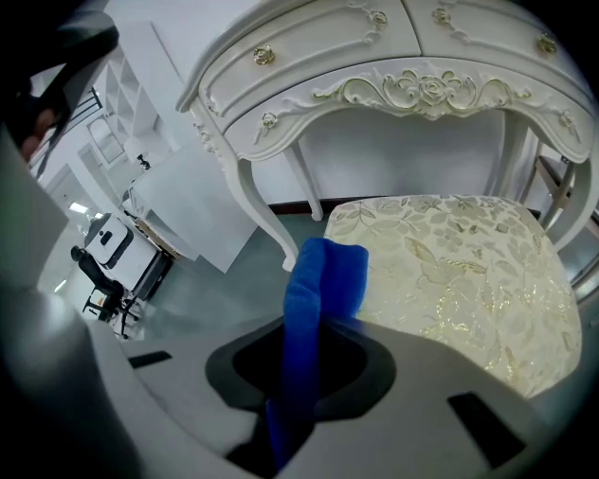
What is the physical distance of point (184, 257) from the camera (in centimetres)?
138.6

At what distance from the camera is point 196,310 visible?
0.803 meters

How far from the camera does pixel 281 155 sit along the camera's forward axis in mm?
715

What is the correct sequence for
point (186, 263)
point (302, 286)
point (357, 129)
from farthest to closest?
point (186, 263), point (357, 129), point (302, 286)

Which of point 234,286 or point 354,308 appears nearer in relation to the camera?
point 354,308

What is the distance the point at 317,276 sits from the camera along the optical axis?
9.9cm

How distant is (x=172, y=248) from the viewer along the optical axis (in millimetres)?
1275

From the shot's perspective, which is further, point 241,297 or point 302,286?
point 241,297

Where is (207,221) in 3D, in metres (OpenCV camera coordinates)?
(-0.553, -0.112, 0.774)

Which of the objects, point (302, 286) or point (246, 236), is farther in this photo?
point (246, 236)

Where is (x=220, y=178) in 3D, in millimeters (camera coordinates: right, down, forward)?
(-503, -389, 810)

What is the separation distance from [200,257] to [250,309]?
890 mm

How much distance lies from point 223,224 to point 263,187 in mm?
371

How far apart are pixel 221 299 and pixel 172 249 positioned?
1073mm

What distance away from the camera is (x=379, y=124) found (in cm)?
42.3

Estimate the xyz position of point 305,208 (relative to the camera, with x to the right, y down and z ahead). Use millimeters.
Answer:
(41, -205, 940)

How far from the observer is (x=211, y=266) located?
102.6 centimetres

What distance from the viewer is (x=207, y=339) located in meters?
0.618

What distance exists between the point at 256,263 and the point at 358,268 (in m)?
0.812

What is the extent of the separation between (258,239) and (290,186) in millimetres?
426

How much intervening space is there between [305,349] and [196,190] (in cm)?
92.7

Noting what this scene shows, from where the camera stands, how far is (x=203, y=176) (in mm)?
718

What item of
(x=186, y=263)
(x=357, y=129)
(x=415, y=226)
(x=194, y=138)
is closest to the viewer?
(x=415, y=226)
